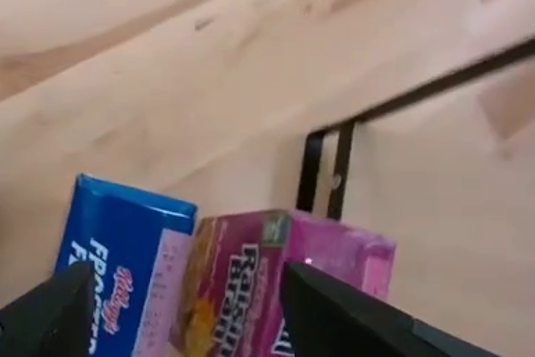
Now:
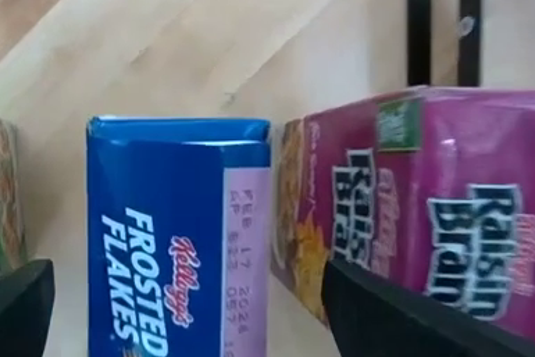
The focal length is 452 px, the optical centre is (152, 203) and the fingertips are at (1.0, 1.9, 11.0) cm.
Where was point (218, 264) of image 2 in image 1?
[145, 293]
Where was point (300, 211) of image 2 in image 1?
[201, 288]
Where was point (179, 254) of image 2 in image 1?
[120, 280]
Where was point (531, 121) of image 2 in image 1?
[349, 246]
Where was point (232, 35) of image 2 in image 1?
[176, 142]
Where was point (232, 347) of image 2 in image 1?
[140, 356]
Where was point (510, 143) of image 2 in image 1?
[337, 258]
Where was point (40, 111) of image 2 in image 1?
[6, 160]
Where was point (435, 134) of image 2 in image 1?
[295, 241]
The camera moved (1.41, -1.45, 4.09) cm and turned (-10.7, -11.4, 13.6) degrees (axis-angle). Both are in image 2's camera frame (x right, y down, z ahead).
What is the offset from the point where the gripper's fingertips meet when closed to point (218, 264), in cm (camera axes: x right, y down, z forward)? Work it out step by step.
In image 1: (145, 293)
Lens distortion: small
With the camera's turn undone = (145, 293) rotated by (10.7, 11.4, -13.6) degrees = (246, 197)
Parallax in y = 197 − 264 = -67 px
Pixels from centre = 197 − 203 = -6 px
Depth = (focal length × move down − pixels from centre × move ahead) ÷ parallax = (452 × (-1.45) − (-6) × 4.09) ÷ (-67) = (-655.4 − (-24.54)) ÷ (-67) = -630.86 ÷ (-67) = 9.4 cm
Right of the camera = (x − centre x) × depth ÷ focal length = (218 − 152) × 9.4 ÷ 452 = 1.4 cm
Down from the camera = (y − centre y) × depth ÷ focal length = (264 − 203) × 9.4 ÷ 452 = 1.3 cm
Offset = (right, down, depth) − fingertips = (1.4, 1.3, 9.4) − (1.0, 1.9, 11.0) = (0.4, -0.6, -1.6) cm
Between the fingers? maybe
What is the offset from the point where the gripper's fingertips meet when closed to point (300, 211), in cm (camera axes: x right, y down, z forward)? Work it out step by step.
In image 1: (201, 288)
Lens distortion: small
With the camera's turn undone = (201, 288) rotated by (10.7, 11.4, -13.6) degrees = (303, 180)
Parallax in y = 180 − 211 = -31 px
Pixels from centre = 180 − 203 = -23 px
Depth = (focal length × move down − pixels from centre × move ahead) ÷ parallax = (452 × (-1.45) − (-23) × 4.09) ÷ (-31) = (-655.4 − (-94.07)) ÷ (-31) = -561.33 ÷ (-31) = 18.1 cm
Right of the camera = (x − centre x) × depth ÷ focal length = (300 − 152) × 18.1 ÷ 452 = 5.9 cm
Down from the camera = (y − centre y) × depth ÷ focal length = (211 − 203) × 18.1 ÷ 452 = 0.3 cm
Offset = (right, down, depth) − fingertips = (5.9, 0.3, 18.1) − (1.0, 1.9, 11.0) = (4.9, -1.6, 7.1) cm
Between the fingers? no
